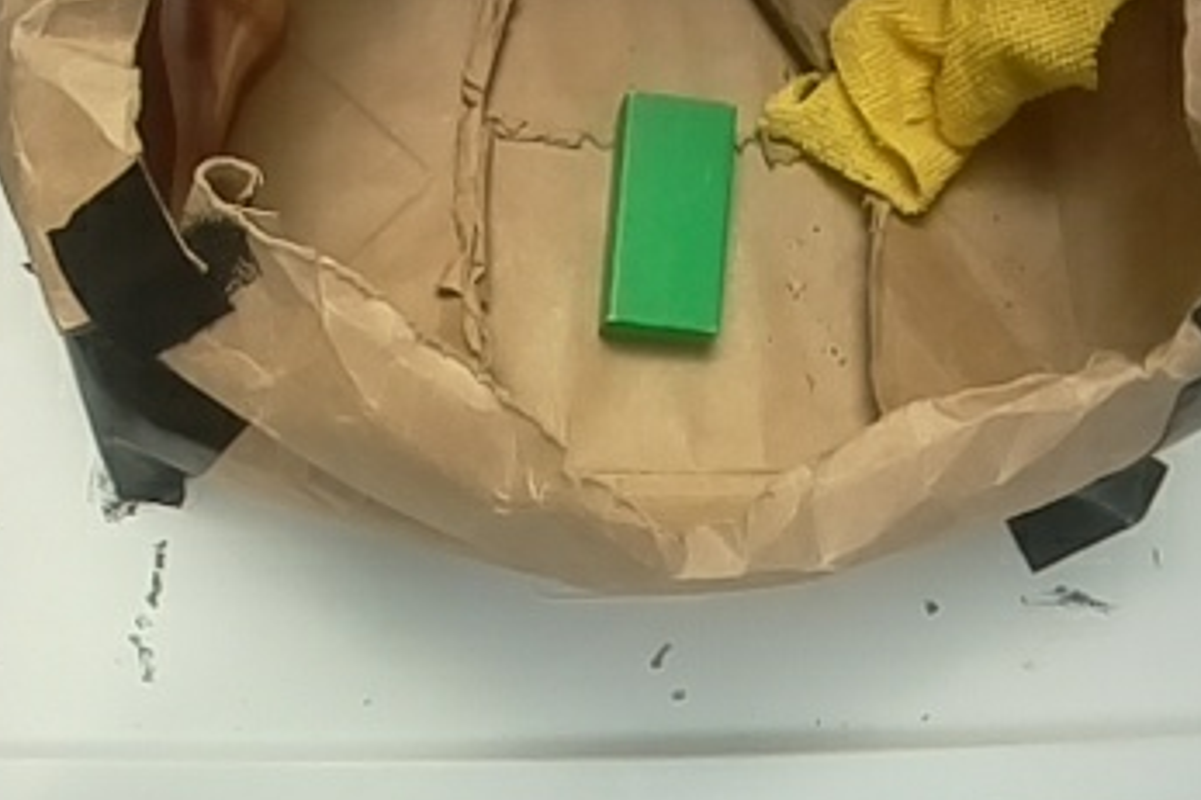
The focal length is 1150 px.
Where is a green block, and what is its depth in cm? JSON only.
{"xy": [669, 216], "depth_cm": 28.3}
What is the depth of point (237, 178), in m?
0.18
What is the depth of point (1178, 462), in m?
0.29
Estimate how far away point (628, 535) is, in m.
0.17
